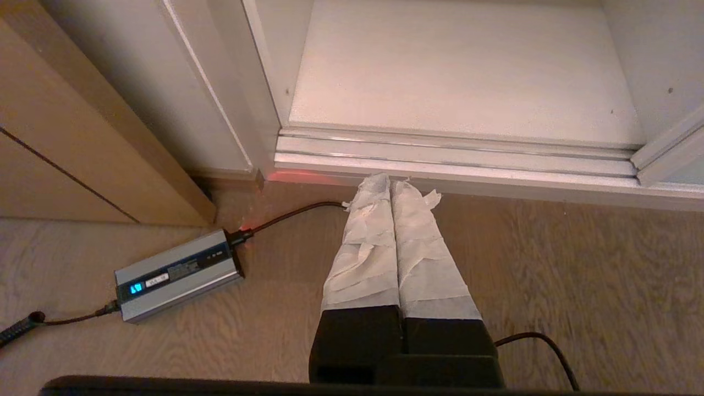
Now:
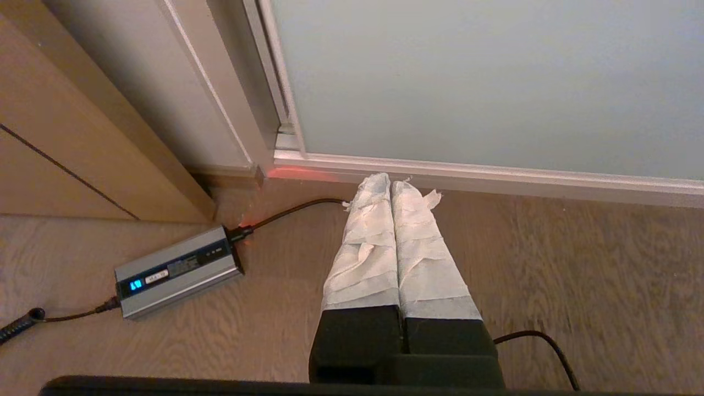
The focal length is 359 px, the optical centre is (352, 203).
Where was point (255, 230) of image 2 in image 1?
[255, 233]
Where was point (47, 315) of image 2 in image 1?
[47, 319]
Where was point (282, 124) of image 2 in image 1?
[283, 127]
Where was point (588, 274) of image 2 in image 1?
[589, 277]
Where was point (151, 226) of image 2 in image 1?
[151, 230]
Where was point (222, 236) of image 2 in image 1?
[222, 240]
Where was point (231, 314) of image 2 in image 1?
[232, 318]
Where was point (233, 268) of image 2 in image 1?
[233, 272]
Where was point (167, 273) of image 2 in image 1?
[167, 276]
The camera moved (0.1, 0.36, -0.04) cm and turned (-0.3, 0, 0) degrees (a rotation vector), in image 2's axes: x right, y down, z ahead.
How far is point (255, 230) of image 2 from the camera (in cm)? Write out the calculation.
Match in image 1: (255, 233)
Lens distortion: small
Corrected for the turn = (255, 233) rotated by (0.3, 0, 0) degrees = (255, 231)
Disparity in y = 231 − 230 = 1 px, too small to triangulate
Depth by eye ≈ 76.5 cm
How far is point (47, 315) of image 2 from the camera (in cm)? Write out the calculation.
Match in image 1: (47, 319)
Lens distortion: small
Corrected for the turn = (47, 319) rotated by (0.3, 0, 0) degrees = (48, 317)
Disparity in y = 317 − 315 = 2 px, too small to triangulate
Depth by eye ≈ 69.6 cm
